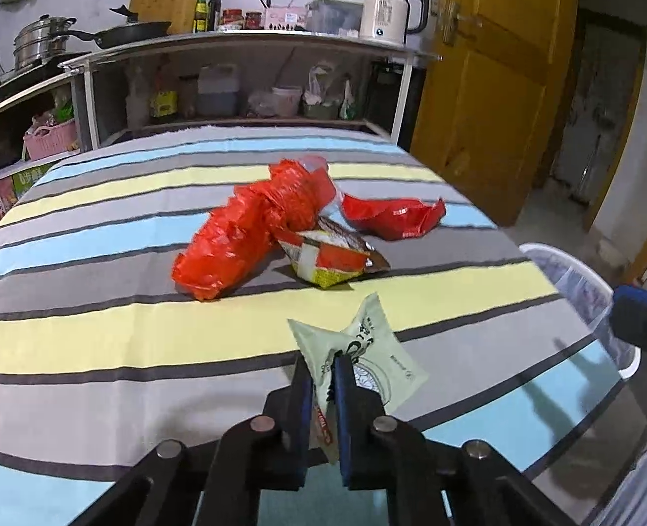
Q: is the red wrapper near <391, 217> closer than 30 centimeters to the camera
(A) Yes
(B) No
A: A
Q: Which of point <327, 50> or the pale green snack wrapper near <368, 346> is the shorter distance from the camera?
(A) point <327, 50>
(B) the pale green snack wrapper near <368, 346>
A: B
Q: Guess how far the striped tablecloth near <79, 331> is from the lens.
(A) 7.2 centimeters
(B) 13.2 centimeters
A: B
Q: Tell me whether the crumpled red plastic bag near <247, 232> is closer to the camera than point <566, 192>.
(A) Yes
(B) No
A: A
Q: From where the camera is, is point <142, 275> the more distant one compared to point <444, 163>?
(A) No
(B) Yes
A: A
Q: whats closer to the camera point <189, 349> or point <177, 151>
(A) point <189, 349>
(B) point <177, 151>
A: A
